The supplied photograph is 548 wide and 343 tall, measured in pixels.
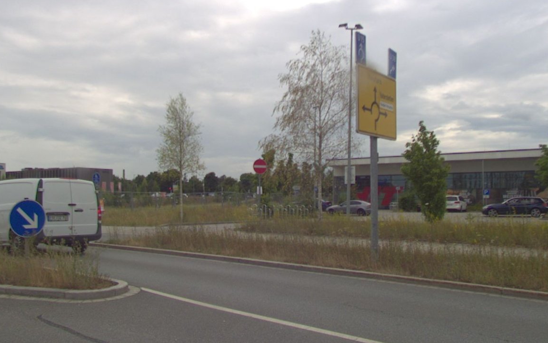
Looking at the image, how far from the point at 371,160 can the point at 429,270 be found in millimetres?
53157

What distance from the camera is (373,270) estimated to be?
9060 millimetres

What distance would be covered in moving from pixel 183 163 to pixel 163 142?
1571 mm

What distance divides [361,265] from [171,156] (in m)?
16.8

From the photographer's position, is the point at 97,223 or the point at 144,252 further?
the point at 144,252

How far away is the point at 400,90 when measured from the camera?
10.7m

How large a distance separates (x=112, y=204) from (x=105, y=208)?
0.69ft

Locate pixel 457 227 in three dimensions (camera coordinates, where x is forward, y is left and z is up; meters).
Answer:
(14.44, -5.41, -1.62)

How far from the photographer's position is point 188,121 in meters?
25.7

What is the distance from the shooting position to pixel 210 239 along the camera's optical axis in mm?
13403

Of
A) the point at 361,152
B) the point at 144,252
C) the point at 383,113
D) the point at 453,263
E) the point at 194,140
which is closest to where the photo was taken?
the point at 453,263

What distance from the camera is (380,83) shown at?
10.6 metres

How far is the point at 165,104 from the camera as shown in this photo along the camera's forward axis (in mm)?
25283

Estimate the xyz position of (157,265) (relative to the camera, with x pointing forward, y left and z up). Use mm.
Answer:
(9921, 2483, -1954)

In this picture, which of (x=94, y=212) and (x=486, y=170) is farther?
(x=486, y=170)

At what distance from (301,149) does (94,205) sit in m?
10.9

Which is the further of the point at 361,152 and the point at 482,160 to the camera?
the point at 482,160

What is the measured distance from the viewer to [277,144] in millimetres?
19517

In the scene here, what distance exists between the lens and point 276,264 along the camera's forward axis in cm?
1004

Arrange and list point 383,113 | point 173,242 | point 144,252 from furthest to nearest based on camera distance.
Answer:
point 173,242
point 144,252
point 383,113

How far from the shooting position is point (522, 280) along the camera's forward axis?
7.76 m

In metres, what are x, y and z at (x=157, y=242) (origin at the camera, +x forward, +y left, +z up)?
(13.35, 3.34, -1.97)

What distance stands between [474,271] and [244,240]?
6.59m
